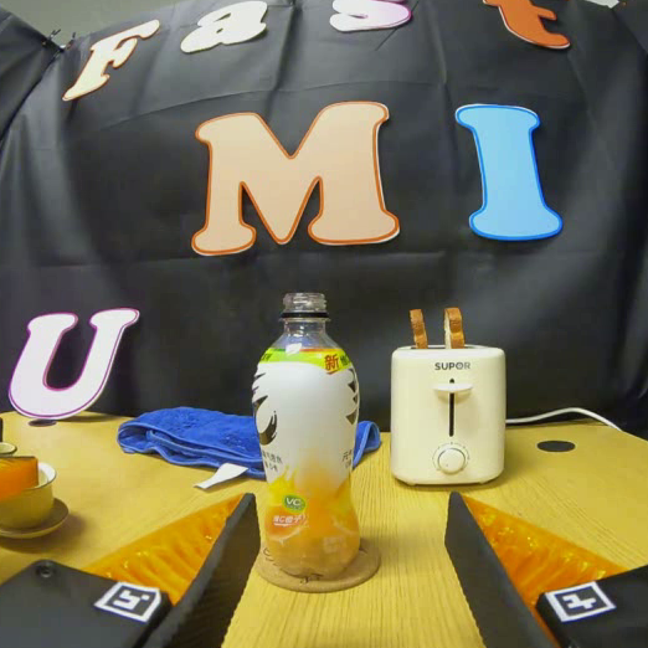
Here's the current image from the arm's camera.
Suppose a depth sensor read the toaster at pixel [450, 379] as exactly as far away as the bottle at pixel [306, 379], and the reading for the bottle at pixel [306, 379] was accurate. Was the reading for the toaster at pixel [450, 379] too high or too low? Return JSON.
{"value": "too low"}
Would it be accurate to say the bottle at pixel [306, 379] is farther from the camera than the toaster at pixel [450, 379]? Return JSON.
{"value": "no"}
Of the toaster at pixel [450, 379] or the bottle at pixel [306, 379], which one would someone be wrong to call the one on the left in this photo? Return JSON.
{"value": "the toaster"}
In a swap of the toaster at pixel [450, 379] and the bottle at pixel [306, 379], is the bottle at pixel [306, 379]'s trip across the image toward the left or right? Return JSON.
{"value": "right"}
